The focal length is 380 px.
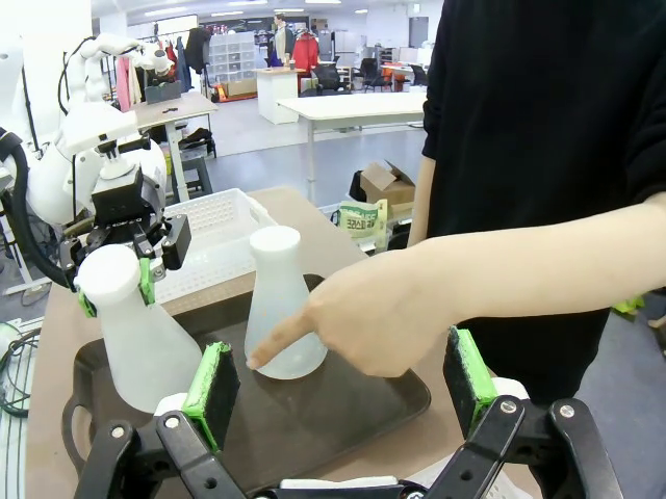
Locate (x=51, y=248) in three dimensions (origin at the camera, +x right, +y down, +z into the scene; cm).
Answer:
(-217.6, -7.0, 233.7)

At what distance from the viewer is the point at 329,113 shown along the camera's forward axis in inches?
69.86

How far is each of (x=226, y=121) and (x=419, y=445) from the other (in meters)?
6.068

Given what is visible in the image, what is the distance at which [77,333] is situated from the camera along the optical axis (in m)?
0.488

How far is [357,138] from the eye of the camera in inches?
176.27

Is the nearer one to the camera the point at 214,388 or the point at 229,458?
the point at 214,388

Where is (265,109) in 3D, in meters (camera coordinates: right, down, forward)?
(-1.087, -2.386, 5.687)

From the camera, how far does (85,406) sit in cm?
36.6

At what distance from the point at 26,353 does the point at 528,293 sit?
2.945ft

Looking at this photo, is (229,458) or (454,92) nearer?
(229,458)

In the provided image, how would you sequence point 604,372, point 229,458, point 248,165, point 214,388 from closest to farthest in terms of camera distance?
1. point 214,388
2. point 229,458
3. point 604,372
4. point 248,165

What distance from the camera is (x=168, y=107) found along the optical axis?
230.1cm

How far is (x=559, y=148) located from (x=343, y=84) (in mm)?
5972

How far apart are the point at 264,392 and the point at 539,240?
33.2cm

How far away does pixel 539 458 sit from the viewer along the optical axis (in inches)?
3.25

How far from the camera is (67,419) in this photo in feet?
1.063

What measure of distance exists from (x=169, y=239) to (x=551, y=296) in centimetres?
30.8

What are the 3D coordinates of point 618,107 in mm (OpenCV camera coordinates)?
(266, -141, 259)

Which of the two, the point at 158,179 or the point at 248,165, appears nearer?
the point at 158,179

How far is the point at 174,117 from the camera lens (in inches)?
75.84

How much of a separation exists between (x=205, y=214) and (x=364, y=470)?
22.39 inches

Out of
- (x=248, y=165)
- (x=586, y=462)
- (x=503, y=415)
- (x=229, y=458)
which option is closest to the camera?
(x=586, y=462)

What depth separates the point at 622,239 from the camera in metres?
0.208
